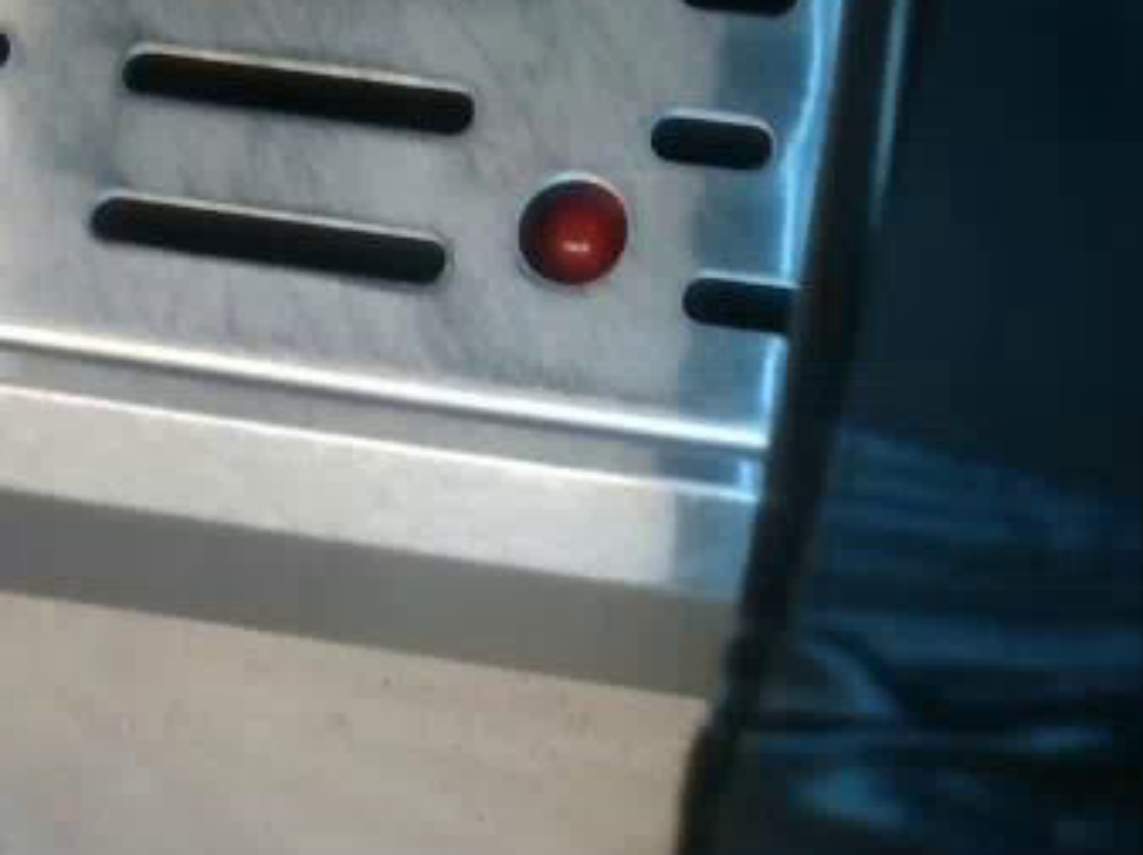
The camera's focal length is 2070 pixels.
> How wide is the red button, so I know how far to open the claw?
0.4in
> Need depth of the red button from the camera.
8.1in
